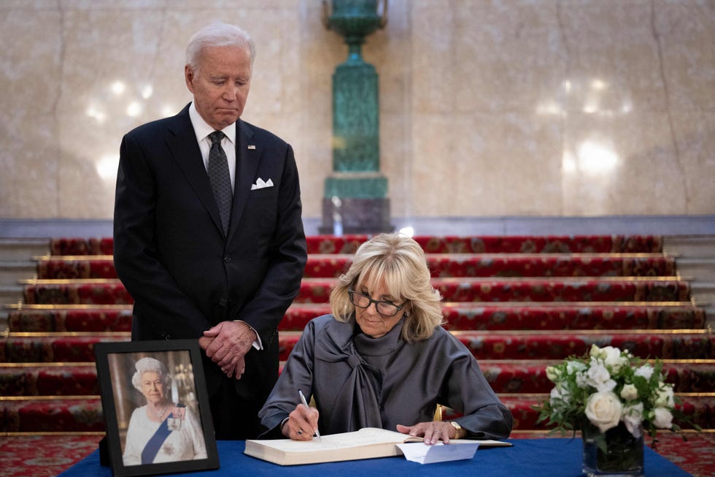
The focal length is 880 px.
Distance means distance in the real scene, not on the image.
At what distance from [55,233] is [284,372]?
6610 mm

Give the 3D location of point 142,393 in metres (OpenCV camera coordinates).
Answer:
(-0.49, 0.35, 2.00)

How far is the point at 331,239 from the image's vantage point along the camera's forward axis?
7328 millimetres

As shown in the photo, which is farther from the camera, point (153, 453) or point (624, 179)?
point (624, 179)

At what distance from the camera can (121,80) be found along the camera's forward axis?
871 cm

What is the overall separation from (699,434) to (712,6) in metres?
5.18

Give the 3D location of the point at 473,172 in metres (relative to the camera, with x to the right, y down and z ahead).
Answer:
(1.17, -0.67, 8.90)

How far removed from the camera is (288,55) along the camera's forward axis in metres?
8.78

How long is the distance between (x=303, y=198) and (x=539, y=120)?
2.51m

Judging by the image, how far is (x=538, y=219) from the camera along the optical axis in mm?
8797

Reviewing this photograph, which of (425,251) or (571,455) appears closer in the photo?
(571,455)

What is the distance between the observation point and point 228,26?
2.57 metres

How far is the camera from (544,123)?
347 inches

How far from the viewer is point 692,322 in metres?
6.29

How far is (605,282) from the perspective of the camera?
21.8 ft

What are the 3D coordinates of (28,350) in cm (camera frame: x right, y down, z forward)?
(-225, 76, 600)

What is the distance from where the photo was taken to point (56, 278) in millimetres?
6996

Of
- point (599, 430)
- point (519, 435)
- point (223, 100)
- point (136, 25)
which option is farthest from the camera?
point (136, 25)

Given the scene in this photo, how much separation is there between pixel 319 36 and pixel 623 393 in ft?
24.2

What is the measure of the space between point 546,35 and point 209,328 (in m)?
6.94

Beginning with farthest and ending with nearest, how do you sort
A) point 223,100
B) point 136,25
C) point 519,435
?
1. point 136,25
2. point 519,435
3. point 223,100

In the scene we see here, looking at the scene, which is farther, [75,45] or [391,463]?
[75,45]

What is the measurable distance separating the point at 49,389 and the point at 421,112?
470cm
